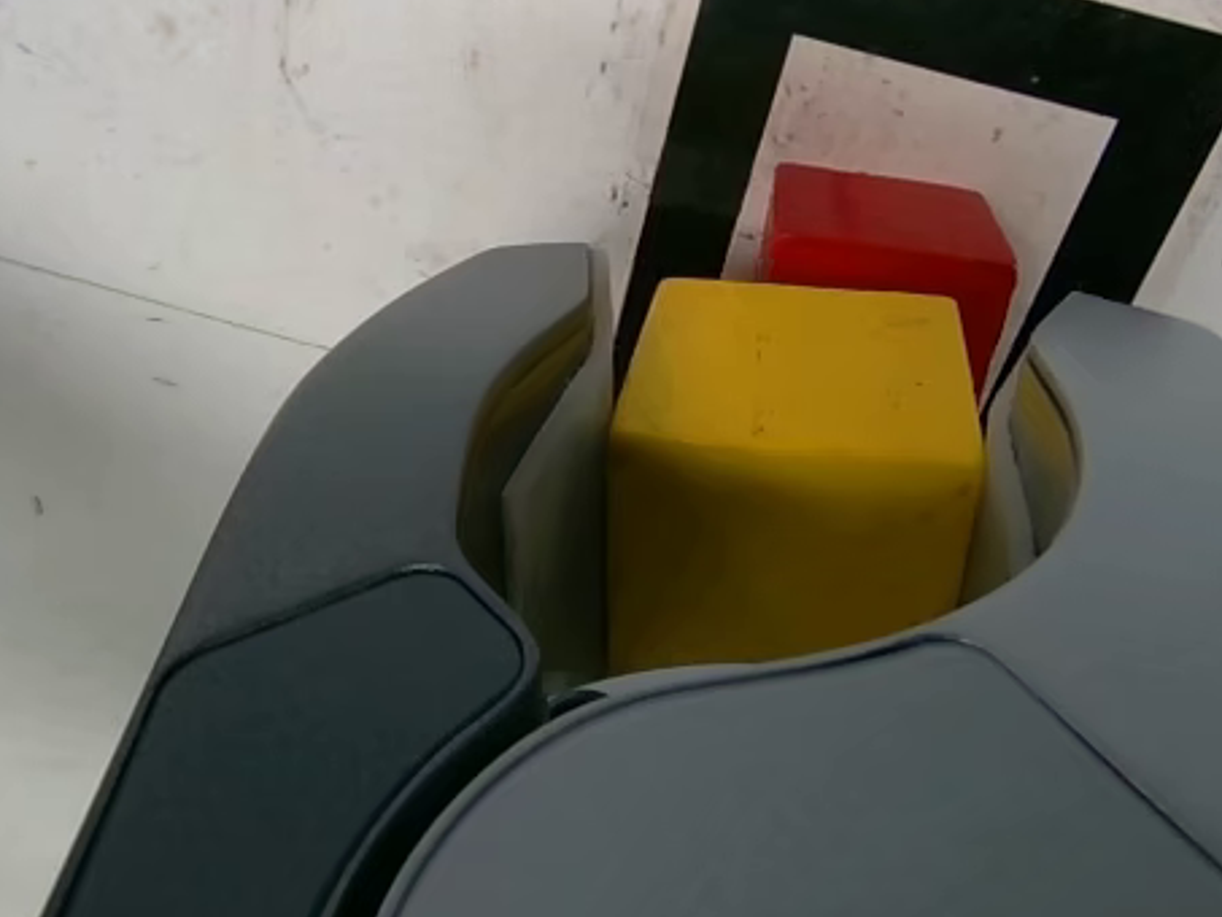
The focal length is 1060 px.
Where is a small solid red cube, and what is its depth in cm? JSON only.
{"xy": [840, 227], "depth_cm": 17.8}
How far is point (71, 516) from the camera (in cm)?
27.8
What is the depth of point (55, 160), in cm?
23.0
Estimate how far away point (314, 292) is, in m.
0.235
